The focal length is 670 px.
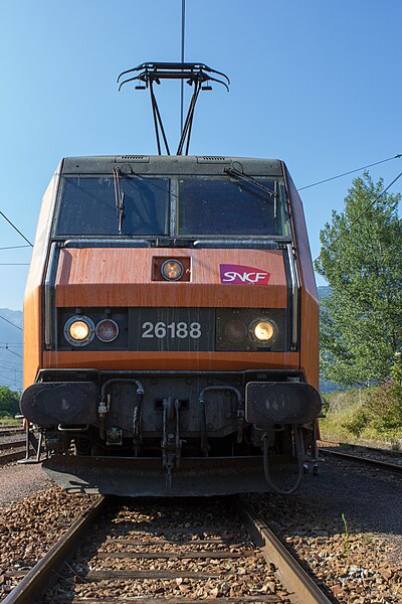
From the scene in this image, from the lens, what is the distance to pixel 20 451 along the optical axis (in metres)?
12.9

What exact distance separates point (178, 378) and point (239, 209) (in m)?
1.80

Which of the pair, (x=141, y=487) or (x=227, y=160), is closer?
(x=141, y=487)

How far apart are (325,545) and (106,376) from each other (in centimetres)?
213

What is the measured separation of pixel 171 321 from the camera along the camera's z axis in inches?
217

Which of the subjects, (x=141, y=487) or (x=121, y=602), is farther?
(x=141, y=487)

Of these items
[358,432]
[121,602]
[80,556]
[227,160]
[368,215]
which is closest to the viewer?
[121,602]

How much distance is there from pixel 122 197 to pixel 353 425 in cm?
1633

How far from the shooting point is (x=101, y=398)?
5.35 meters

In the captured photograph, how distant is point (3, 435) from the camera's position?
63.6 ft

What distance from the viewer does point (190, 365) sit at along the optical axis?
549 centimetres

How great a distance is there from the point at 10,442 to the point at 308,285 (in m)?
12.1

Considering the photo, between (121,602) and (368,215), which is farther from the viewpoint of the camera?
(368,215)

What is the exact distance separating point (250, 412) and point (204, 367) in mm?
560

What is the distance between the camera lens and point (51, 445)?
558 cm

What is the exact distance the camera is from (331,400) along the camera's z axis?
30.8 m

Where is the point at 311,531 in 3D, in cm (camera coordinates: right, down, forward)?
(86, 180, 526)

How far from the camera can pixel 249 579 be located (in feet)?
13.2

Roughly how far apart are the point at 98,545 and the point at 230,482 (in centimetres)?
125

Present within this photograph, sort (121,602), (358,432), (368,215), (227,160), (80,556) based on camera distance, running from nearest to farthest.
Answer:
(121,602)
(80,556)
(227,160)
(358,432)
(368,215)

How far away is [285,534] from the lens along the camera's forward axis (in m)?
5.14

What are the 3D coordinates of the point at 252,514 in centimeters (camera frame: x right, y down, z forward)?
(43, 175, 552)

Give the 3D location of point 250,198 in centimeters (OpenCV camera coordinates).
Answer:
(48, -99, 644)
